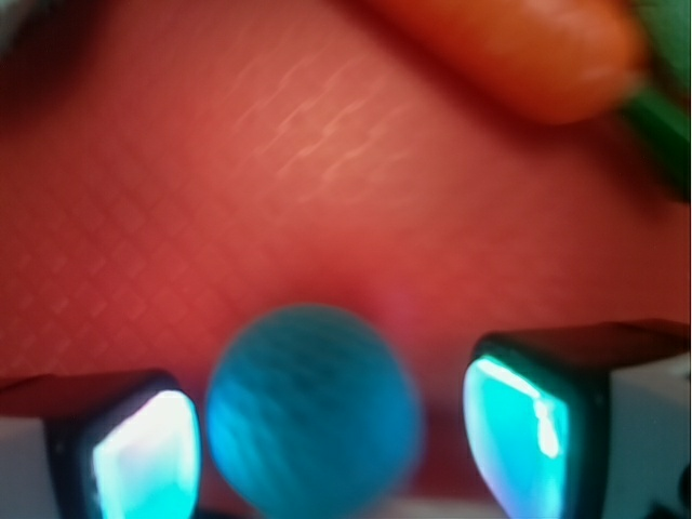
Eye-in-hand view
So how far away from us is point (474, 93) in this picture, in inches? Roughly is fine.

3in

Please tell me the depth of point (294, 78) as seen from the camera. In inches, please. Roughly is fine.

3in

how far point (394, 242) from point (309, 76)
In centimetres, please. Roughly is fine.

5cm

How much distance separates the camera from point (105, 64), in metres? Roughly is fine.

0.09m

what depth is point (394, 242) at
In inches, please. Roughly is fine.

4in

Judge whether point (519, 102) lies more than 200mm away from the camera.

No

